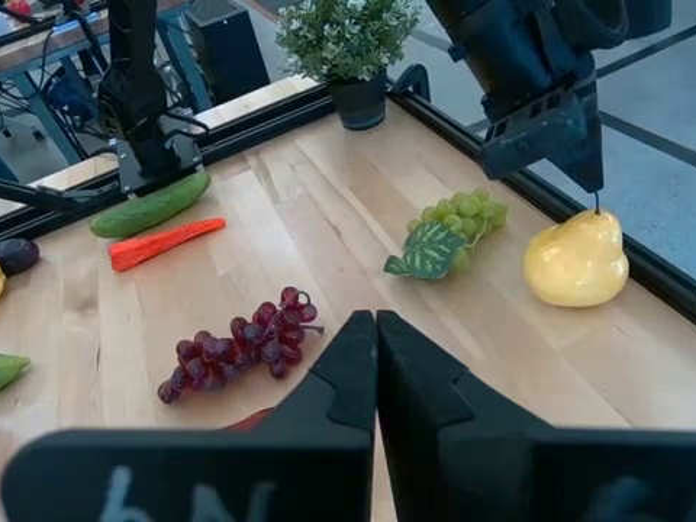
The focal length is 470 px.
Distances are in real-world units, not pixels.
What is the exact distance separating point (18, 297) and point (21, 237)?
0.14 m

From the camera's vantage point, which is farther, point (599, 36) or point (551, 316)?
point (551, 316)

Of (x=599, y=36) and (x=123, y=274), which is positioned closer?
(x=599, y=36)

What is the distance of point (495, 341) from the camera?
406 mm

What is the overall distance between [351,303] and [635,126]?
2.04 metres

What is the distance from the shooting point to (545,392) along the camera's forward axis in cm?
36.6

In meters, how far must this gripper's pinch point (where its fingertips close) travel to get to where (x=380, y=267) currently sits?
0.38

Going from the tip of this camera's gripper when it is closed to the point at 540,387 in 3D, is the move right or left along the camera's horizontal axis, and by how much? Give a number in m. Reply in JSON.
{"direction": "right", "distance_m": 0.144}

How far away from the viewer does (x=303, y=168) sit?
65.2cm

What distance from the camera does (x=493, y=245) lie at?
1.589 ft

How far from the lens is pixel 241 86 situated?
266.0 cm

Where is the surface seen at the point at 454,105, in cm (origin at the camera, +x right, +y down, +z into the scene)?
(55.6, -82.2, 248.6)

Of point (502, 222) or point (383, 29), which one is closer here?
point (502, 222)

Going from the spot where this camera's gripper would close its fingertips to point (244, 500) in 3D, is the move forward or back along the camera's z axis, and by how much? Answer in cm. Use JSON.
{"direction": "back", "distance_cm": 7.5}

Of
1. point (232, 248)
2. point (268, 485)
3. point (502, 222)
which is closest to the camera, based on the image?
point (268, 485)

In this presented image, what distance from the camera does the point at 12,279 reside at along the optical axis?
602 mm

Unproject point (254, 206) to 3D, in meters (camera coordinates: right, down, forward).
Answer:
(-0.125, -0.072, 0.613)

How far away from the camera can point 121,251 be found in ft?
1.84

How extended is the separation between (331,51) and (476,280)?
0.33 m

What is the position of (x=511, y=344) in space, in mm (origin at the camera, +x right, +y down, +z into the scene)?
(136, 70, 402)

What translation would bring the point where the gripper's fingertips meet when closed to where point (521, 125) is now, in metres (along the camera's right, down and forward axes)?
(0.095, -0.096, 0.163)

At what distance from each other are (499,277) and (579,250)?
8.6 cm

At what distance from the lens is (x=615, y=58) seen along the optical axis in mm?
2430

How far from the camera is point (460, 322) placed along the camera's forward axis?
1.400ft

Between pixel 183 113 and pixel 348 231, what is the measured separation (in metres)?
0.40

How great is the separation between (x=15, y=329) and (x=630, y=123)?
89.48 inches

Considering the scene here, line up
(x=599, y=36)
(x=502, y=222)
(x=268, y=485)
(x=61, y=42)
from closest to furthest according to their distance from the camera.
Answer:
(x=268, y=485), (x=599, y=36), (x=502, y=222), (x=61, y=42)
